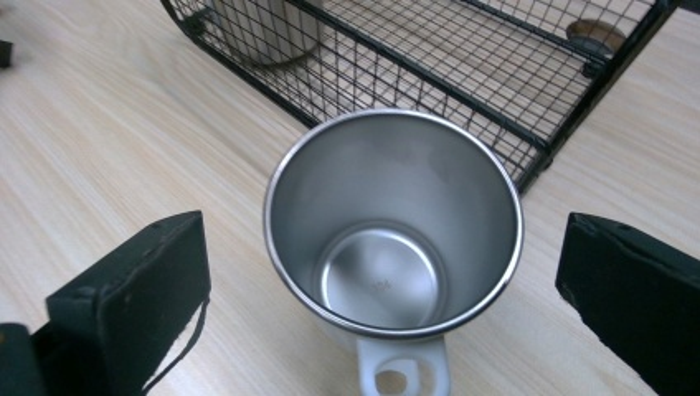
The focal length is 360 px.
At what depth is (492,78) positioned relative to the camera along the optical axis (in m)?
0.289

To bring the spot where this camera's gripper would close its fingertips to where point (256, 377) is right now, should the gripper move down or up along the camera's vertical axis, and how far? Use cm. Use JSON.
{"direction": "down", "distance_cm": 8.8}

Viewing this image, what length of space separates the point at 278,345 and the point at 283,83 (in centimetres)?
19.8

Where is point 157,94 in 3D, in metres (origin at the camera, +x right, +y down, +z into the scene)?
(-0.158, -0.085, 0.293)

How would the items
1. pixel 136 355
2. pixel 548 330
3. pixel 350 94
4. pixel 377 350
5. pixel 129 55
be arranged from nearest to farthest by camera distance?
pixel 136 355 < pixel 377 350 < pixel 548 330 < pixel 350 94 < pixel 129 55

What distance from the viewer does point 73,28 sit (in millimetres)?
341

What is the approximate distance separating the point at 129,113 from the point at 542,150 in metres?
0.293

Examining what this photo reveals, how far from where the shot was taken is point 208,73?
30.4 centimetres

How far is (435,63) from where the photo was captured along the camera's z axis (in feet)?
0.984

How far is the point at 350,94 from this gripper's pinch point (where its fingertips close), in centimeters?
18.9

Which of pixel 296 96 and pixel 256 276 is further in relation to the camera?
pixel 296 96

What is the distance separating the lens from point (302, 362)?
192mm

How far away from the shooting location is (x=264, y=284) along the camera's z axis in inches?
8.39

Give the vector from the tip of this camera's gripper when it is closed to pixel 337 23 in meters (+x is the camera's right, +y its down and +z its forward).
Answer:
(-0.014, -0.090, 0.059)

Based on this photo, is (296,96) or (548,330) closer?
(548,330)

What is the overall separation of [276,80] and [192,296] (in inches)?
9.65

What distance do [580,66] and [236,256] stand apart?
0.305 meters

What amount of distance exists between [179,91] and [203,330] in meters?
0.196

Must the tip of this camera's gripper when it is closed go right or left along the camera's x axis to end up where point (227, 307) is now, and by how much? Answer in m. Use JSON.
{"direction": "left", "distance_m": 0.079}

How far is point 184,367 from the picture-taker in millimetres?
191

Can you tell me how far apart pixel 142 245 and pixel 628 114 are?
331 millimetres

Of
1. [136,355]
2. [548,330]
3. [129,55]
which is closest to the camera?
[136,355]

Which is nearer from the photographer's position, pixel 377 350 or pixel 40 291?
pixel 377 350

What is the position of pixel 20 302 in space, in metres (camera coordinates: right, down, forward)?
(-0.194, 0.062, 0.211)

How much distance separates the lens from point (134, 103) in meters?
0.289

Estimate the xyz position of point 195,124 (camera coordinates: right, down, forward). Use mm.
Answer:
(-119, -56, 276)

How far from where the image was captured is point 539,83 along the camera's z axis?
0.285m
